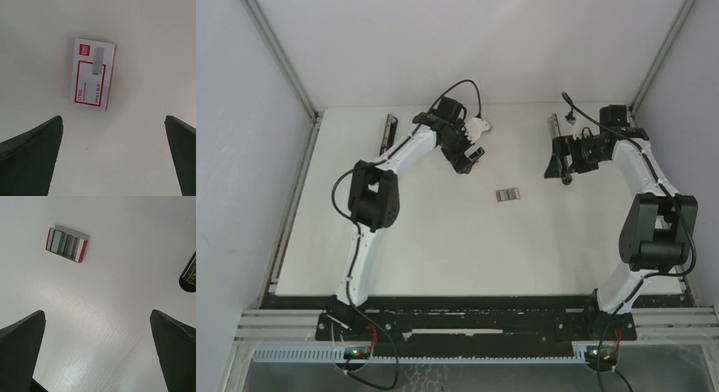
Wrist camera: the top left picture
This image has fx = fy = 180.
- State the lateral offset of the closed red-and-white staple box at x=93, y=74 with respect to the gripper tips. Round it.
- Roughly 2 centimetres left.
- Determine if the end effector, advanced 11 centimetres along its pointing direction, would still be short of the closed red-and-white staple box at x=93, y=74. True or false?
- false
